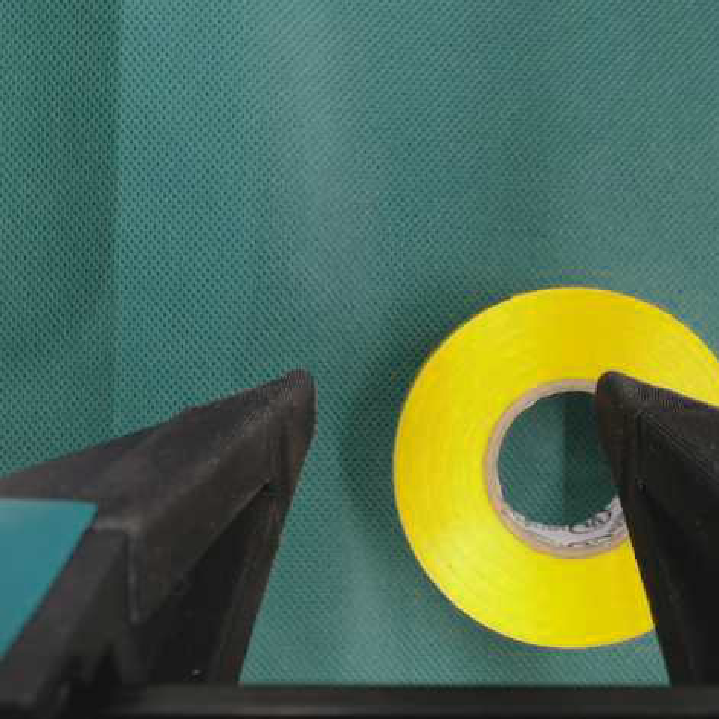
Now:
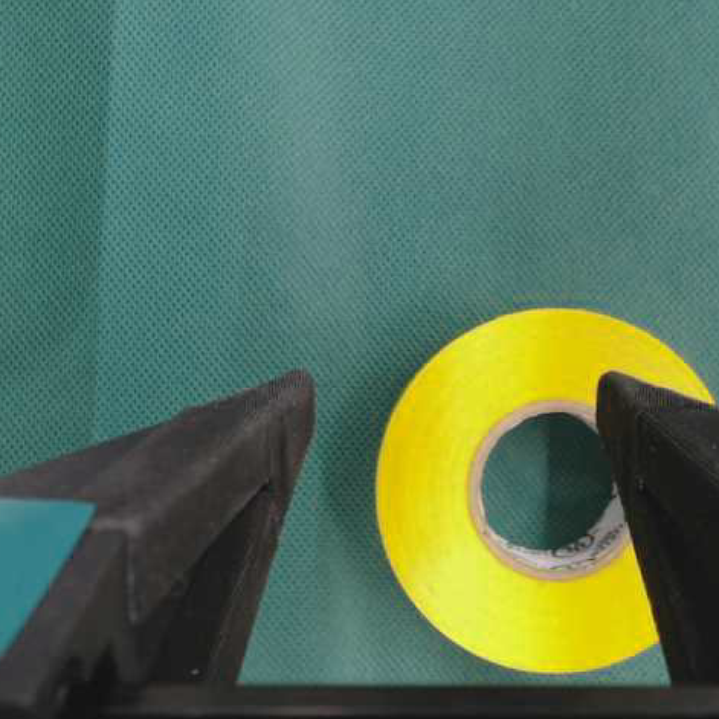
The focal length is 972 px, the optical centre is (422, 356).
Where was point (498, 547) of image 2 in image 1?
[515, 524]
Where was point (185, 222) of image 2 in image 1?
[198, 207]
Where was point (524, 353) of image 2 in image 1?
[538, 332]
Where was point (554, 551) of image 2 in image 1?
[572, 527]
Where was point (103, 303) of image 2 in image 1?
[119, 289]
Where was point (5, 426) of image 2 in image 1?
[27, 413]
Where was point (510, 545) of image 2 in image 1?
[527, 522]
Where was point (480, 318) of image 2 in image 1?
[494, 297]
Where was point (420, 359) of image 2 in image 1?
[435, 339]
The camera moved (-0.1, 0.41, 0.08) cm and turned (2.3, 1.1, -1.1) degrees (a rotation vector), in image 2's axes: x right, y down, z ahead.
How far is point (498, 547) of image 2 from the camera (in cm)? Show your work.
Match in image 1: (515, 524)
Lens distortion: small
With the camera's turn undone = (515, 524) rotated by (-2.3, -1.1, 1.1) degrees = (493, 566)
Parallax in y = 566 − 547 = 19 px
Pixels from centre = 566 − 356 = 210 px
Depth = (focal length × move down − pixels from centre × move ahead) ÷ parallax = (972 × 0.41 − 210 × 0.08) ÷ 19 = (398.52 − 16.8) ÷ 19 = 381.72 ÷ 19 = 20.1 cm
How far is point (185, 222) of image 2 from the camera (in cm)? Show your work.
Match in image 1: (198, 207)
Lens distortion: small
With the camera's turn undone = (198, 207) rotated by (-2.3, -1.1, 1.1) degrees = (182, 242)
Parallax in y = 242 − 222 = 20 px
Pixels from centre = 242 − 356 = -114 px
Depth = (focal length × move down − pixels from centre × move ahead) ÷ parallax = (972 × 0.41 − (-114) × 0.08) ÷ 20 = (398.52 − (-9.12)) ÷ 20 = 407.64 ÷ 20 = 20.4 cm
